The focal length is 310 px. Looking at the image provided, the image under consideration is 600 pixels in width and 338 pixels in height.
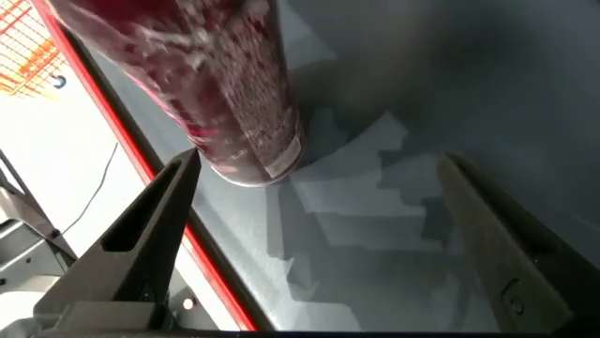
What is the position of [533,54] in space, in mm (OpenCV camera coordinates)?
(164, -79, 212)

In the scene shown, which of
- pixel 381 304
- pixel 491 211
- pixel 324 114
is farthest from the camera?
pixel 324 114

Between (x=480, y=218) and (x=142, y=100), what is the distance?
22.4 centimetres

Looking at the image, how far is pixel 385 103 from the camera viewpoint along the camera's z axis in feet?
0.699

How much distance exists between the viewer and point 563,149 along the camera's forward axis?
19.6 centimetres

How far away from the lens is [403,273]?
187mm

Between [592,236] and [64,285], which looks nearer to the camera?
[64,285]

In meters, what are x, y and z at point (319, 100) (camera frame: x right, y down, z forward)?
(0.015, -0.048, 0.217)

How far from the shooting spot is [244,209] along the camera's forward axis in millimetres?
204

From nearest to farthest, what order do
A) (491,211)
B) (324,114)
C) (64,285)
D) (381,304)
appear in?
(64,285) → (491,211) → (381,304) → (324,114)

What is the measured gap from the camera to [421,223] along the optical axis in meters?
0.193

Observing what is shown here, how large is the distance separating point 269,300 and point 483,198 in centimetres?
14.1

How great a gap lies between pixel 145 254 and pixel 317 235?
0.130m

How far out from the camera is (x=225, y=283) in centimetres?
19.3

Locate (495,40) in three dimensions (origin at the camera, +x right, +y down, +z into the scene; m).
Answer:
(0.140, -0.091, 0.216)

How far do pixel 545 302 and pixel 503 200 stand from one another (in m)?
0.031

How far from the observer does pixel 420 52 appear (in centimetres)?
22.0

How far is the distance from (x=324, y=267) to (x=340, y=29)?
0.171 m

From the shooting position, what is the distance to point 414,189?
0.198 m

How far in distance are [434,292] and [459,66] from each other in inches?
6.03

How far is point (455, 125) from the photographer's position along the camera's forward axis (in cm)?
20.6
